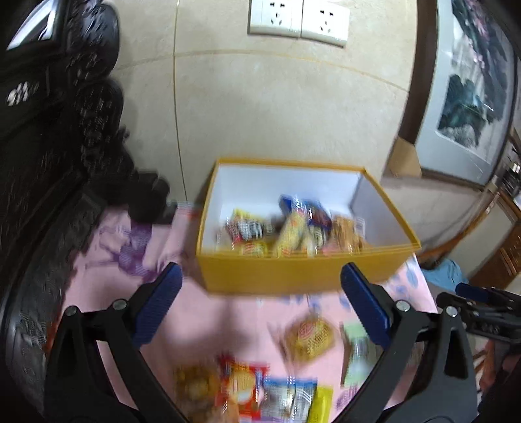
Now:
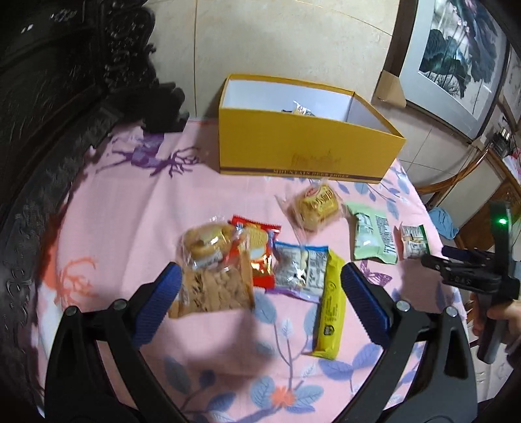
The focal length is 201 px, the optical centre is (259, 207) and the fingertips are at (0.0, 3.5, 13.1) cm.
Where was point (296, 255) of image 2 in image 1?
[283, 394]
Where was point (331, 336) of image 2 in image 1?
out of view
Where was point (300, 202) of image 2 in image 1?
[291, 341]
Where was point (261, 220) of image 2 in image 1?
[250, 356]
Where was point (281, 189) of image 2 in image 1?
[274, 316]
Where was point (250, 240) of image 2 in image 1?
[238, 385]
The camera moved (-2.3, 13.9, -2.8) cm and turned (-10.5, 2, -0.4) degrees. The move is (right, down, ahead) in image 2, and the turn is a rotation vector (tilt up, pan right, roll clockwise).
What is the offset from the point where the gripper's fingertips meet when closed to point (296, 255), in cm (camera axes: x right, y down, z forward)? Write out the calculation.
Match in image 1: (283, 394)
Lens distortion: too large to triangulate
Estimated depth ≈ 23.0 cm
Right of the camera ≈ 4.3 cm
Down from the camera ≈ 5.7 cm
Offset = (right, down, depth) - fingertips = (4.3, 5.7, 23.0) - (0.0, 3.5, 13.1) = (4.3, 2.2, 9.9) cm
Between the fingers? no
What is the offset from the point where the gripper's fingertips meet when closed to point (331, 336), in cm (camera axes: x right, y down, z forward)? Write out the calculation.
Match in image 1: out of view, so can't triangulate
Estimated depth ≈ 16.6 cm
Right of the camera ≈ 7.4 cm
Down from the camera ≈ 13.3 cm
Offset = (right, down, depth) - fingertips = (7.4, 13.3, 16.6) - (0.0, 3.5, 13.1) = (7.4, 9.8, 3.5) cm
Between the fingers? no
